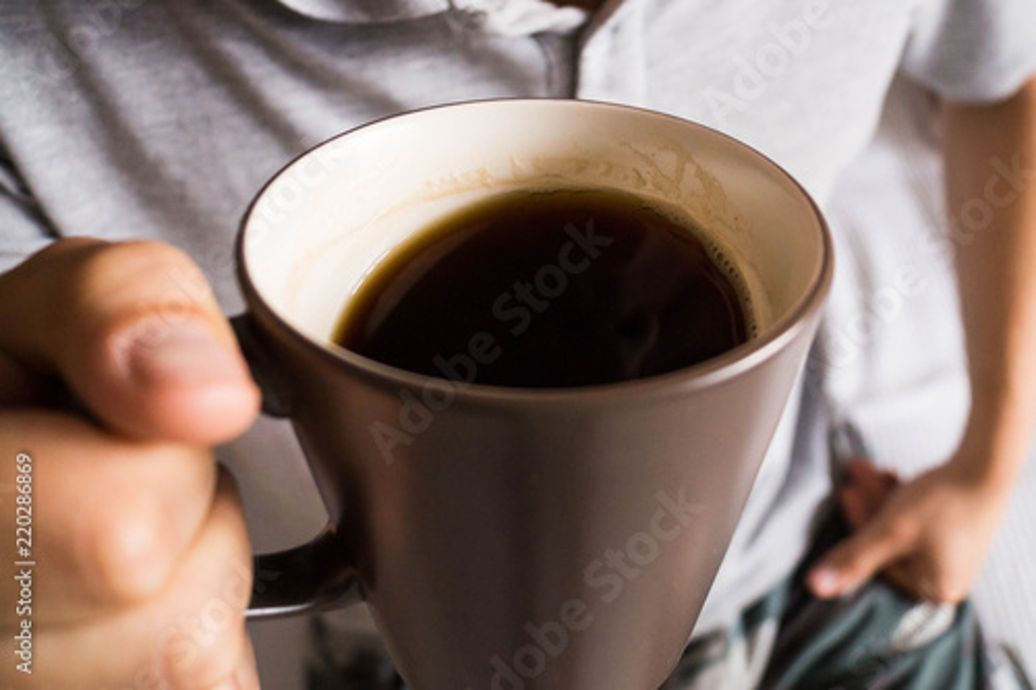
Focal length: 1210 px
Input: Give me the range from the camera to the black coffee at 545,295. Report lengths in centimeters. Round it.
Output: About 24 centimetres.
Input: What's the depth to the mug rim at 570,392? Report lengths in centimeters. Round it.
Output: About 18 centimetres.
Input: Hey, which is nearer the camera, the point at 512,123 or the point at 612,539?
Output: The point at 612,539.
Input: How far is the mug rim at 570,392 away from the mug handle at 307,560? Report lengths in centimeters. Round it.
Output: About 7 centimetres.
